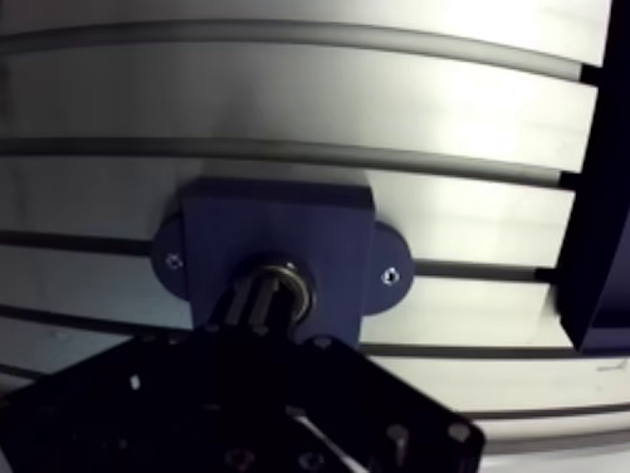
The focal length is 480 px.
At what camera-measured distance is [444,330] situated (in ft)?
0.768

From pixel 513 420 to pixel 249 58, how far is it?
253 mm

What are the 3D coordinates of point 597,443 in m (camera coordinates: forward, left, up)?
(0.269, -0.194, -0.143)

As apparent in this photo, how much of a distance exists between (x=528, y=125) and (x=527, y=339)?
0.380 feet

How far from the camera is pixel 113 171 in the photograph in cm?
20.4

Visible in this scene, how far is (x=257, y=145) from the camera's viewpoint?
0.661 feet

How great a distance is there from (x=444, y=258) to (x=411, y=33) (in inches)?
4.00

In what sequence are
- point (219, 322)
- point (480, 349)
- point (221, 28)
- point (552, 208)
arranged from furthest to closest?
point (480, 349)
point (552, 208)
point (221, 28)
point (219, 322)

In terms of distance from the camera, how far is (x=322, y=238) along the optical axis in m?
0.187

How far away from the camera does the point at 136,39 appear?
18.2 cm

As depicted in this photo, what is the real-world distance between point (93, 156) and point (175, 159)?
0.134 feet

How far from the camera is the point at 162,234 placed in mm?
207

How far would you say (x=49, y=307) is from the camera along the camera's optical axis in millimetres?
239

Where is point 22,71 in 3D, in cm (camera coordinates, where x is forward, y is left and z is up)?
(18.3, 13.6, 7.6)

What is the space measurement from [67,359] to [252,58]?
20.3 cm

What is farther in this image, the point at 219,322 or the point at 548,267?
the point at 548,267

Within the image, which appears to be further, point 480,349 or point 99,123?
point 480,349

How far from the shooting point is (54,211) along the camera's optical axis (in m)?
0.214

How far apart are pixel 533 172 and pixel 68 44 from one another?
21.8 cm

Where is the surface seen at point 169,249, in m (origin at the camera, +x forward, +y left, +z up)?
(0.209, 0.065, -0.006)

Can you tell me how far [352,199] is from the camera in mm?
189

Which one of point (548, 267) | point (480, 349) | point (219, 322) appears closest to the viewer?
point (219, 322)

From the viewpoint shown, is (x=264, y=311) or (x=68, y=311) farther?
(x=68, y=311)
